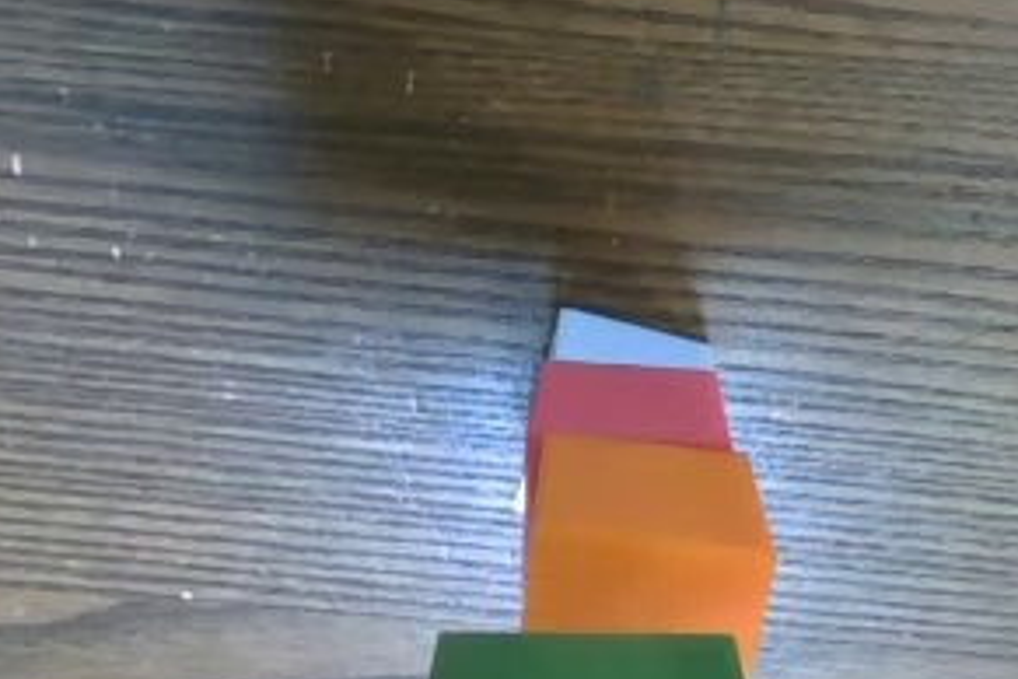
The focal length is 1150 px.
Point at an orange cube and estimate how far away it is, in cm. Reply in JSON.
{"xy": [648, 561], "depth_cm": 13.5}
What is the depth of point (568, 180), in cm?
18.1
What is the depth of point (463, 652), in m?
0.100
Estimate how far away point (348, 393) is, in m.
0.195
